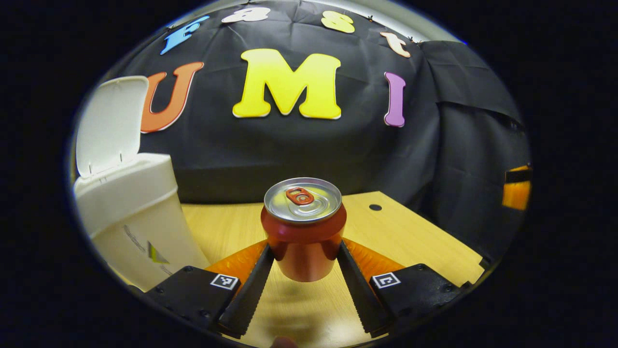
### Ranking the surface at (x=315, y=118) and the surface at (x=294, y=194) by distance from the camera, which comes out farther? Tell me briefly.
The surface at (x=315, y=118) is more distant.

### Find the wooden desktop. Give the pixel, then the depth in cm. Don't guess: give N/A if it isn't shown.
(x=410, y=231), 39.9 cm

### How big is the depth gap between the surface at (x=343, y=154) and the surface at (x=418, y=235)? Tell me briefly.
The surface at (x=343, y=154) is 17.2 cm farther back.

